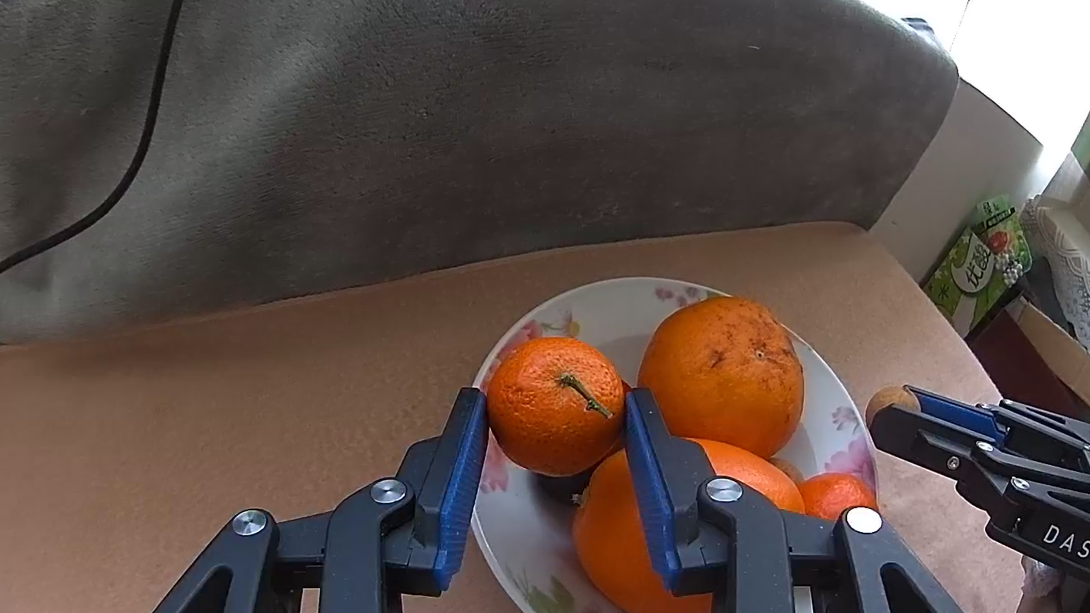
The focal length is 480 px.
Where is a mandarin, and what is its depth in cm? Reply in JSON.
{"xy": [556, 416], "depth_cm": 10.6}
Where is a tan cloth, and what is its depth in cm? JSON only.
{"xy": [219, 407], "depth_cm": 16.0}
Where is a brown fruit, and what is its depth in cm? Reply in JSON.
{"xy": [887, 401], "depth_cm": 14.8}
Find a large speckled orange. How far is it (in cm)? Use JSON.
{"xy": [721, 376], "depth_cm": 15.6}
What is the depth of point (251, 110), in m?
0.126
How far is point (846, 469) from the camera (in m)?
0.171
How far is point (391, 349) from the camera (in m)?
0.198
